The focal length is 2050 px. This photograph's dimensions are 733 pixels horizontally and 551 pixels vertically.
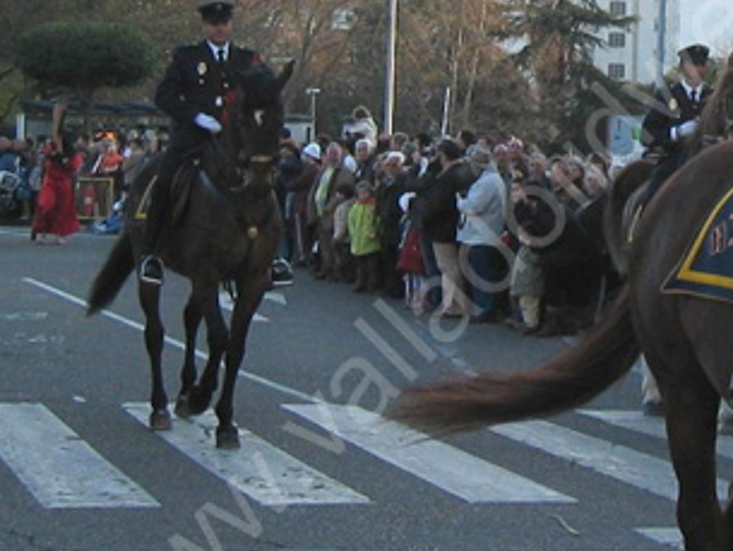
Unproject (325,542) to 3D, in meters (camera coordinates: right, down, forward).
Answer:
(-0.19, 1.26, 9.71)

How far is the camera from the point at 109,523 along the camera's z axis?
33.1 ft

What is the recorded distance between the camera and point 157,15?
62.1 meters

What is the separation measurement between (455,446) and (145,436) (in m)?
2.00

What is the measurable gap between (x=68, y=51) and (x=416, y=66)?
106 feet

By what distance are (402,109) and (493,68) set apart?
3887 millimetres

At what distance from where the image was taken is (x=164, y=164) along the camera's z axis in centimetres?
1448

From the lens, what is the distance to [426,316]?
2281cm

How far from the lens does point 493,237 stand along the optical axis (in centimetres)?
2121

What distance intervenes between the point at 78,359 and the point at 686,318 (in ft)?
38.0

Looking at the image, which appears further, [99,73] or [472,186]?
[99,73]

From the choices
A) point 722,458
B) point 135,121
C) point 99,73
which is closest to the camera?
point 722,458

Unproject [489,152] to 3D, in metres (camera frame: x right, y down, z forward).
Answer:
(1.38, -1.38, 23.06)

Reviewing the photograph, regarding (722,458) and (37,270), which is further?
(37,270)

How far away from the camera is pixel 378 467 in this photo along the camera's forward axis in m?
12.2

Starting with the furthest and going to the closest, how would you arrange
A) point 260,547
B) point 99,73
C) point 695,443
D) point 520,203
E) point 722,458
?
1. point 99,73
2. point 520,203
3. point 722,458
4. point 260,547
5. point 695,443

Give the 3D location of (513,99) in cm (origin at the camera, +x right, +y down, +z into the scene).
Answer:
(559, -670, 7802)

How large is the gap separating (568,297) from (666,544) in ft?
35.1

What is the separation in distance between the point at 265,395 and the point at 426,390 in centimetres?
817

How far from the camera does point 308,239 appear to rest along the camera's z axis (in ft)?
97.1

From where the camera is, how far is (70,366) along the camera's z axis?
1717cm

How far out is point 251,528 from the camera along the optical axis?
33.0 ft
